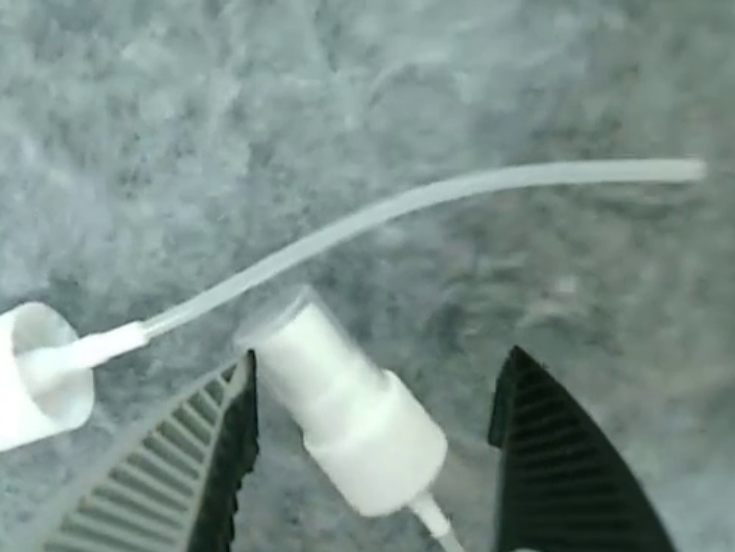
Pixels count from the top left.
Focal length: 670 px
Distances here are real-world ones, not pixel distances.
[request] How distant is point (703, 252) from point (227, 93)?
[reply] That's roughly 9.2 cm.
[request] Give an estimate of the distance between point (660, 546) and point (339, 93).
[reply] About 8.3 cm, straight-line.
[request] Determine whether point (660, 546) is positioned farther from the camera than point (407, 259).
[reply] no
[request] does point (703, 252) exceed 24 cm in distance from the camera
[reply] no
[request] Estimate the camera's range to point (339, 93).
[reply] I'd say 11.6 cm.
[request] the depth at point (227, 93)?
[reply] That's 11.5 cm.
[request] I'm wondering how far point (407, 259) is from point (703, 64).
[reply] They're about 5.9 cm apart.
